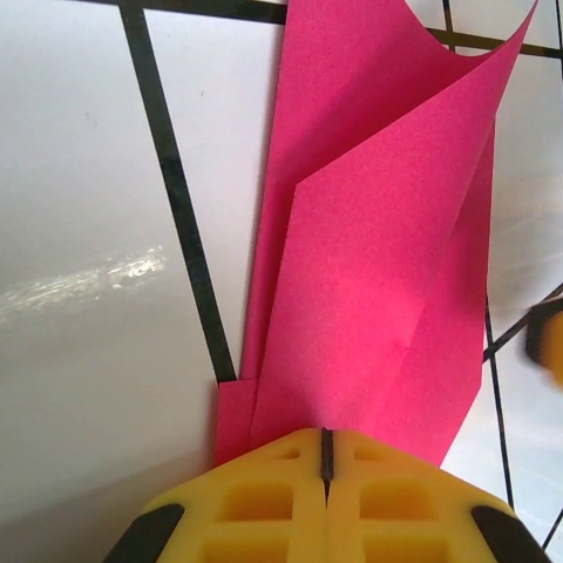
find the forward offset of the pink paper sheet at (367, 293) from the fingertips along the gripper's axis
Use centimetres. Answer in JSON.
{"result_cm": 2.3}
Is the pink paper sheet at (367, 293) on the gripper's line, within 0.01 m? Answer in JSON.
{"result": false}
